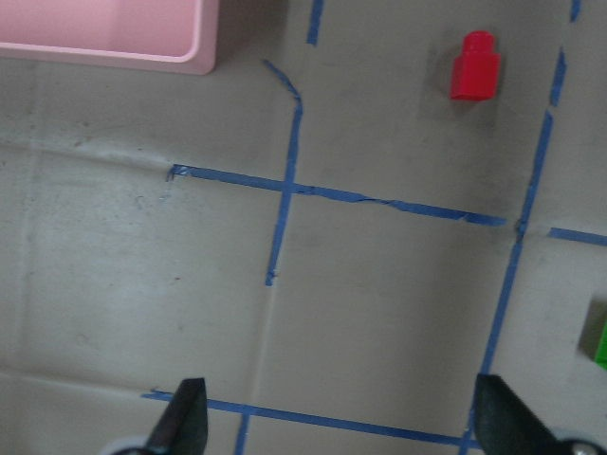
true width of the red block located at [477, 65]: 3.8 centimeters
